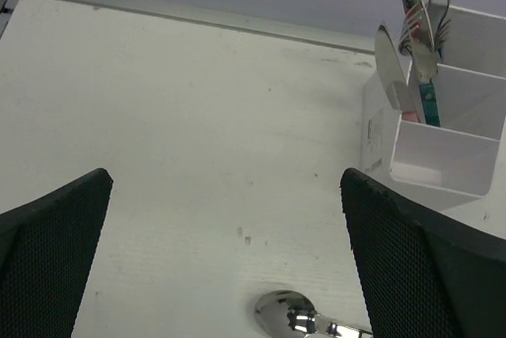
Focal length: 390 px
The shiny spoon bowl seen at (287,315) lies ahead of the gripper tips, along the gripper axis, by 0.9 inches.
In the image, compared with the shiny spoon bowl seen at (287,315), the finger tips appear higher.
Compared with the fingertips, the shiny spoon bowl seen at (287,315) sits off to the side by 1.9 inches right.
